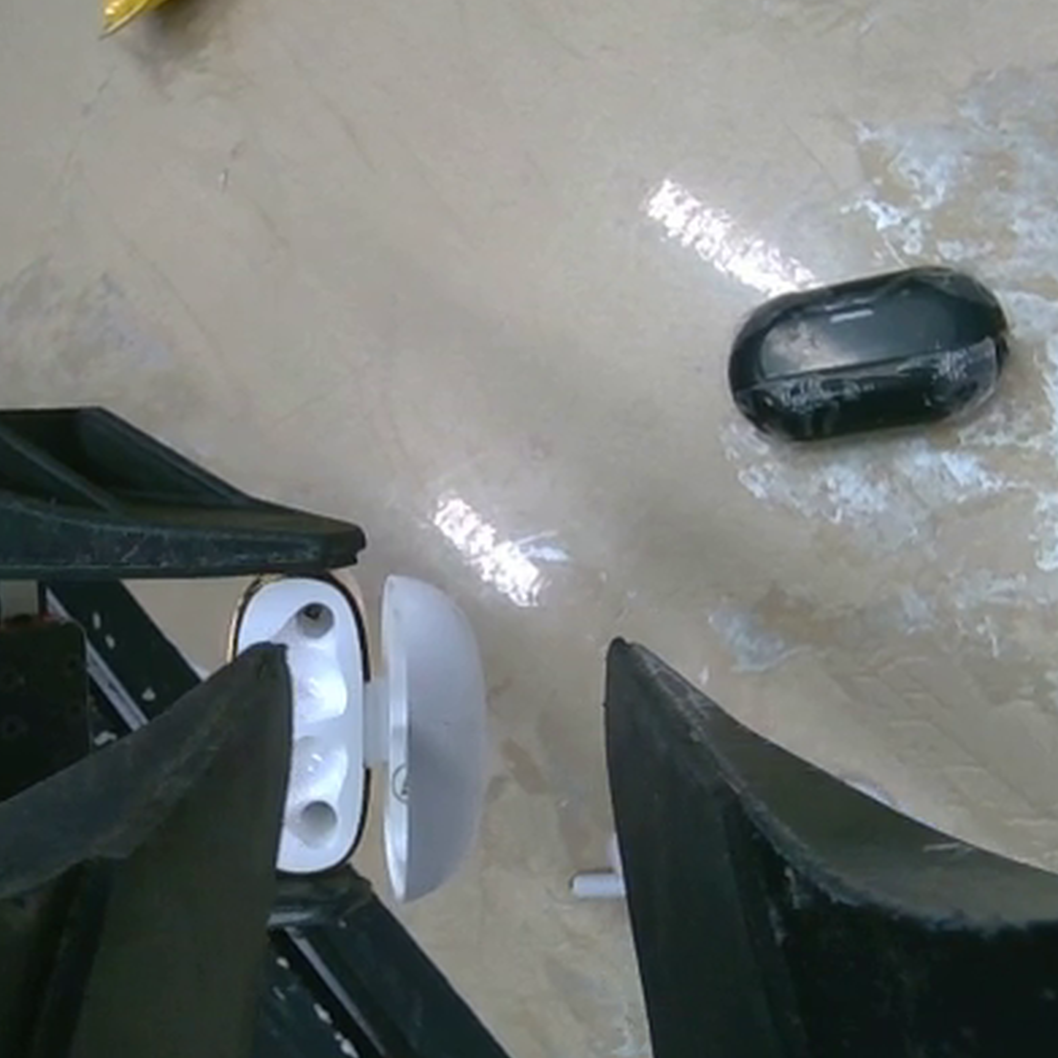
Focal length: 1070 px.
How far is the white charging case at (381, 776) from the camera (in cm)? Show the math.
Real size ≈ 5.0 cm
Edges: (344, 590), (406, 898)
Size in the image = sqrt((406 - 344)^2 + (898 - 590)^2) = 314 px
Distance = focal length * real size / size in the image = 1070 * 5.0 / 314 = 17.0 cm
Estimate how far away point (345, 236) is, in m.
0.373
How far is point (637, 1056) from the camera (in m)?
0.295
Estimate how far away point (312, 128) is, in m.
0.385
